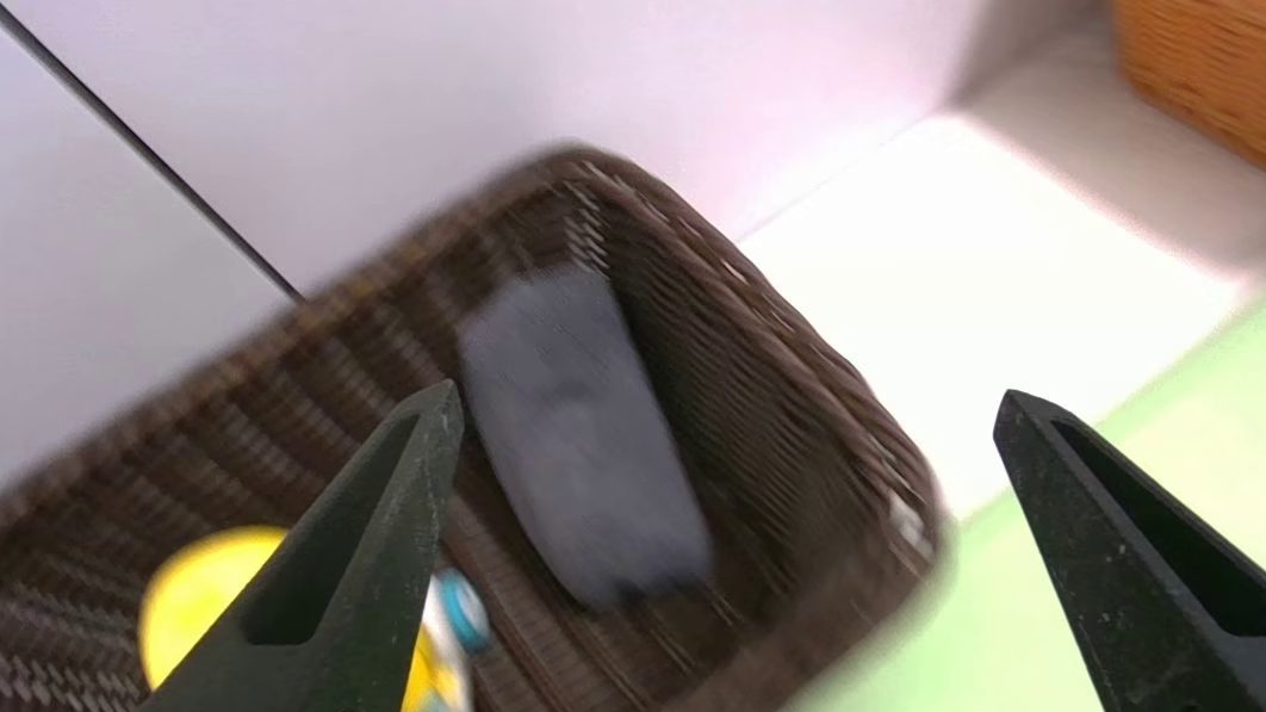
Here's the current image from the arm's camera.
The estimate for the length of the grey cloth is 0.115 metres.
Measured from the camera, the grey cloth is 0.252 metres away.
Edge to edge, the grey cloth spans 0.060 metres.
